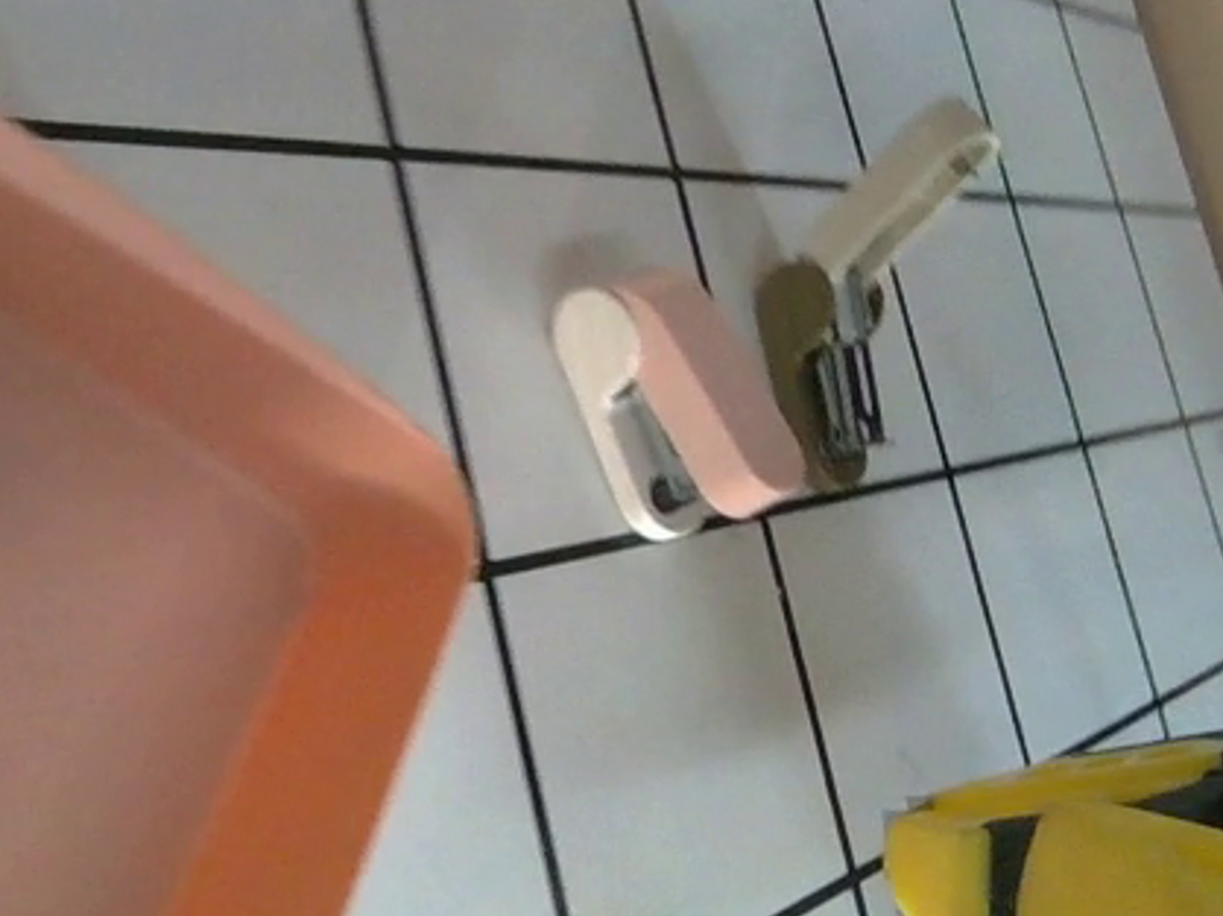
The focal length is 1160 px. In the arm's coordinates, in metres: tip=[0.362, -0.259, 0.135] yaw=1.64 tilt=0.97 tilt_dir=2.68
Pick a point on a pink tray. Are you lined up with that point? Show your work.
Pink tray: at (367, 697)
Going straight down, the gripper lands at: (3, 844)
Gap right in the picture ≈ 0.052 m
Gap up in the picture ≈ 0.024 m
Picture right, in the arm's axes = (cos(yaw), sin(yaw)) = (cos(1.64), sin(1.64)) = (-0.069, 0.998)
Picture up, in the arm's axes = (-sin(yaw), cos(yaw)) = (-0.998, -0.069)
Move = gap right × picture right + gap up × picture up = 0.052 × (-0.069, 0.998) + 0.024 × (-0.998, -0.069) = (-0.028, 0.050) m
Goal = tip + move = (0.362, -0.259) + (-0.028, 0.050) = (0.334, -0.209) m
Distance to move = √((-0.028)² + 0.050²) = 0.057 m
Lined up (within 0.02 m)? 0.057 ≥ 0.02, so no
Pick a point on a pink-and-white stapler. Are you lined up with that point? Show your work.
Pink-and-white stapler: at (729, 396)
Going straight down, the gripper lands at: (3, 844)
Gap right in the picture ≈ 0.140 m
Gap up in the picture ≈ 0.098 m
Picture right, in the arm's axes = (cos(yaw), sin(yaw)) = (cos(1.64), sin(1.64)) = (-0.069, 0.998)
Picture up, in the arm's axes = (-sin(yaw), cos(yaw)) = (-0.998, -0.069)
Move = gap right × picture right + gap up × picture up = 0.140 × (-0.069, 0.998) + 0.098 × (-0.998, -0.069) = (-0.107, 0.133) m
Goal = tip + move = (0.362, -0.259) + (-0.107, 0.133) = (0.255, -0.126) m
Distance to move = √((-0.107)² + 0.133²) = 0.171 m
Lined up (within 0.02 m)? 0.171 ≥ 0.02, so no
